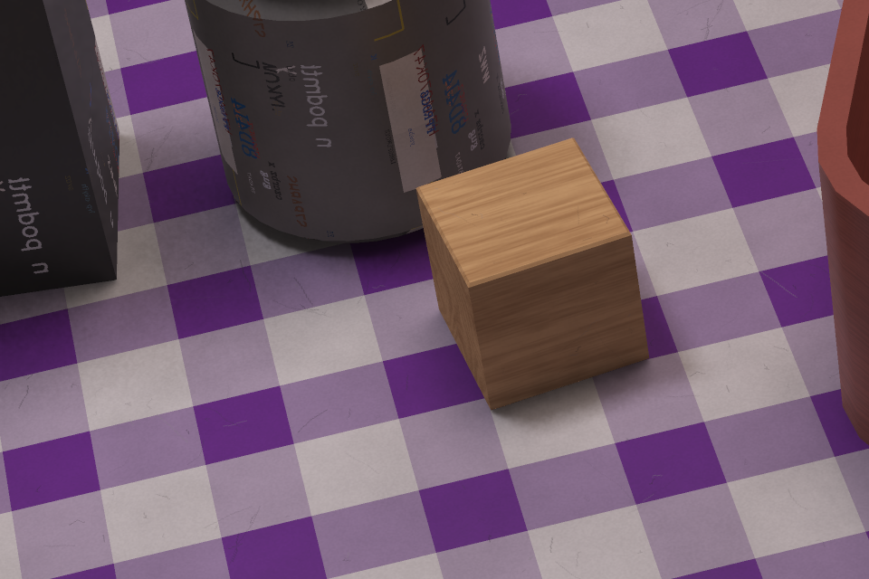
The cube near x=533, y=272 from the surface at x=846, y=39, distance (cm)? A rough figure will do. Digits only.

10

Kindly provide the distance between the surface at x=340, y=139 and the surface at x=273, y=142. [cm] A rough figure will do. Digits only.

2

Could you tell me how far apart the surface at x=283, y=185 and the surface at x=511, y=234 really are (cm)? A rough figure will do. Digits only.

9

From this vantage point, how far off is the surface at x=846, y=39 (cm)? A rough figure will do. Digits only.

94

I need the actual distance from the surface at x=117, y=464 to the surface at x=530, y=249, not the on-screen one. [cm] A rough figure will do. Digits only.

13

